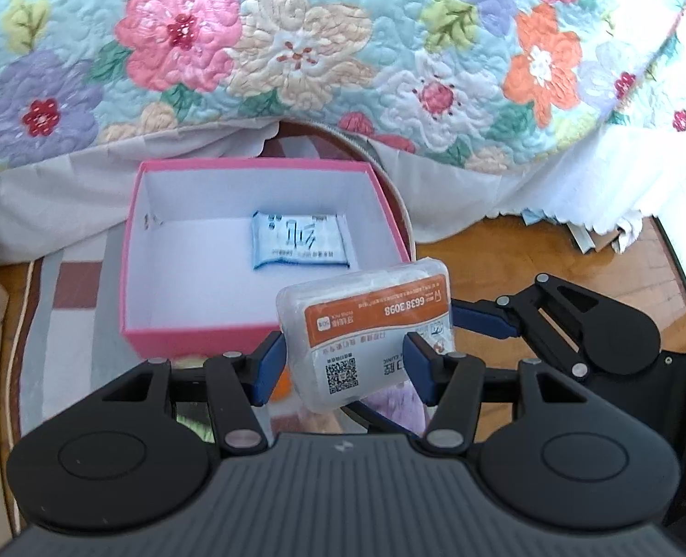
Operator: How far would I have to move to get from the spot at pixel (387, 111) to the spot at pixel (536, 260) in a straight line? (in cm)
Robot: ~46.3 centimetres
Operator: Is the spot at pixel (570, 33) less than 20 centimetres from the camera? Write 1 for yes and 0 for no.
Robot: 0
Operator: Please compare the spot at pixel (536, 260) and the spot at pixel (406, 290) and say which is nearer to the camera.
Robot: the spot at pixel (406, 290)
